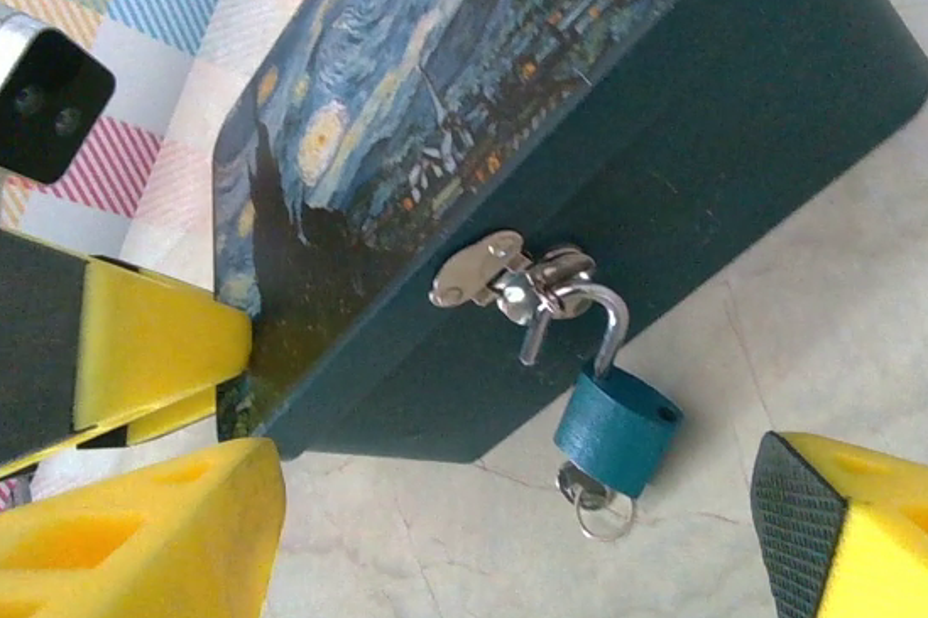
Comparing the key at (587, 502) with the padlock at (617, 426), which one lies farther from the fingertips of the gripper? Answer: key
in the photo, does the key at (587, 502) have to go down or up to get to the hasp at (484, 277)? Answer: up
Picture the gripper moving 10 cm forward the way it points: would its fingertips end up past the hasp at (484, 277)? (yes/no) Answer: yes
